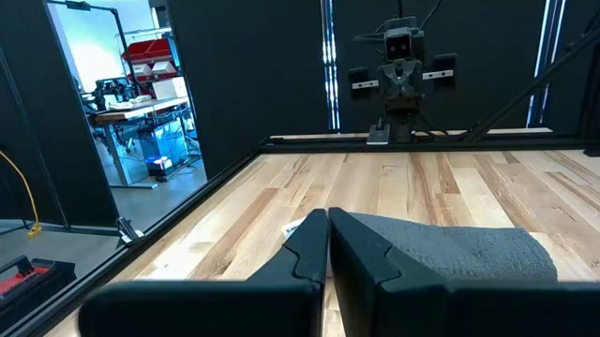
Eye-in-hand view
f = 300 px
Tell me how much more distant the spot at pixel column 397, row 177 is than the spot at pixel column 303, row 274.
50.5 centimeters

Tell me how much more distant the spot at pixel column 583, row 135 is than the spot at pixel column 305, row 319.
57.0 centimeters

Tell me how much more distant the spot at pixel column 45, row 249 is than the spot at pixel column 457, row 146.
151.5 centimeters

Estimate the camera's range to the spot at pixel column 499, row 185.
49.3 centimeters

